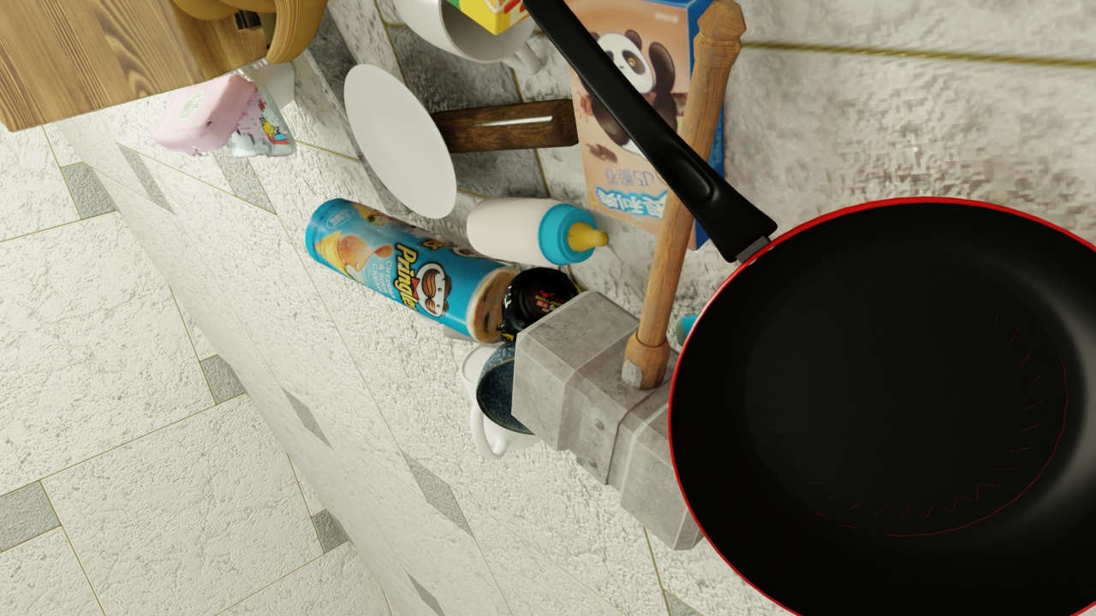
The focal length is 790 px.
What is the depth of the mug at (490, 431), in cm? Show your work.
Edges: (478, 345), (518, 450)
Real span across the line of sight ≈ 11.2 cm
Span in pixels = √((518 − 478)² + (450 − 345)²) = 112 px
Distance = focal length × real span ÷ span in pixels = 790 × 11.2 ÷ 112 = 79.0 cm
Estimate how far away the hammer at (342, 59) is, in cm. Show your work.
Edges: (307, 50), (573, 133)
Real span across the line of sight ≈ 21.5 cm
Span in pixels = √((573 − 307)² + (133 − 50)²) = 279 px
Distance = focal length × real span ÷ span in pixels = 790 × 21.5 ÷ 279 = 60.9 cm
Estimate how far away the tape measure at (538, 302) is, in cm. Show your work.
Edges: (501, 339), (576, 285)
Real span across the line of sight ≈ 7.6 cm
Span in pixels = √((576 − 501)² + (339 − 285)²) = 92 px
Distance = focal length × real span ÷ span in pixels = 790 × 7.6 ÷ 92 = 65.3 cm
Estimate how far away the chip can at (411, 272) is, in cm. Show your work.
Edges: (307, 226), (502, 307)
Real span across the line of sight ≈ 20.0 cm
Span in pixels = √((502 − 307)² + (307 − 226)²) = 211 px
Distance = focal length × real span ÷ span in pixels = 790 × 20.0 ÷ 211 = 74.9 cm
